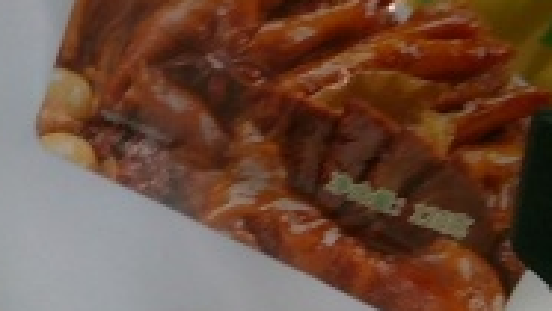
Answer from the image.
From the viewpoint of this photo, the spot at (241,42) is 19 cm away.
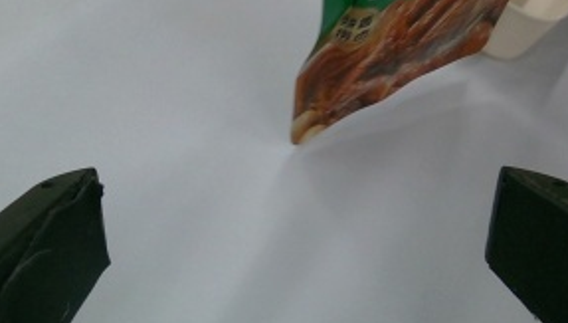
From the viewpoint of this photo, the spot at (192,169) is 25 cm away.
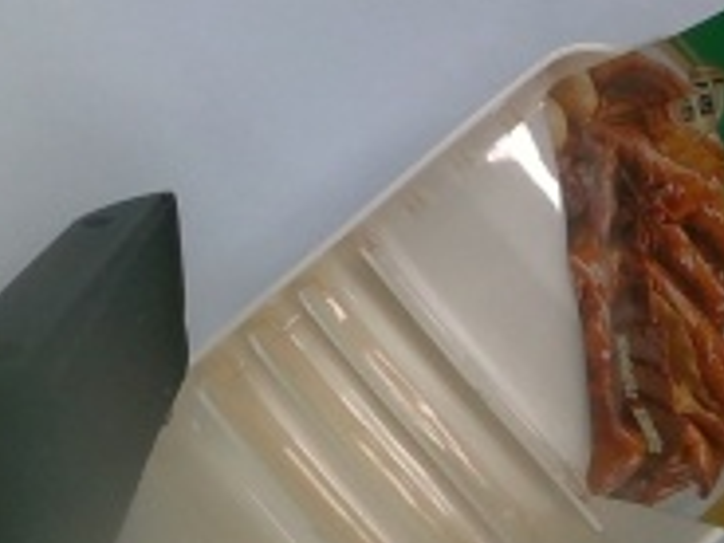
From the viewpoint of this photo, the spot at (84,104) is 34 cm away.
